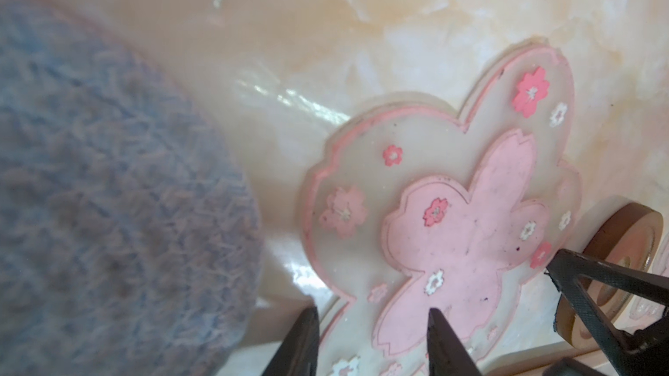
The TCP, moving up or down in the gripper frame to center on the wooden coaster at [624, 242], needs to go 4.6 centimeters down.
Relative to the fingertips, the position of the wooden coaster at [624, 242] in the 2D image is higher.
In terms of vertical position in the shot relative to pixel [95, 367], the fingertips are further up.
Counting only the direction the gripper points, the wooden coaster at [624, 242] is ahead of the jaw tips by 8.3 centimeters.
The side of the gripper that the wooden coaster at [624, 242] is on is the right.
